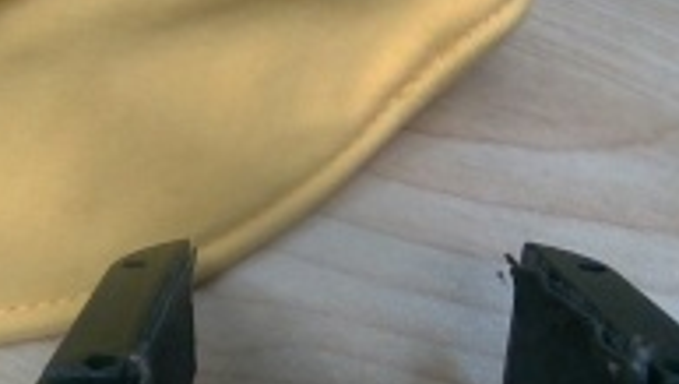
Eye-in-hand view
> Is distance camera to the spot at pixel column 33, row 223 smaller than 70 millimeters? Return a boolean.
false
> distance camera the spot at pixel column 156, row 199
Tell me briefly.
Approximately 113 millimeters.
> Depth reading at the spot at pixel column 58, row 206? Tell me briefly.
108 millimeters, roughly.
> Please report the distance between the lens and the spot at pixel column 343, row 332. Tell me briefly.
117 millimeters.
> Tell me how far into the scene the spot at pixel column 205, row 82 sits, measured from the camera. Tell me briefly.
Roughly 113 millimeters from the viewpoint.
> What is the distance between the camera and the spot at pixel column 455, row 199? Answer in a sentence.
The camera is 132 millimeters from the spot at pixel column 455, row 199.
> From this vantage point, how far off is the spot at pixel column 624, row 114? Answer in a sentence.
Its depth is about 146 millimeters.
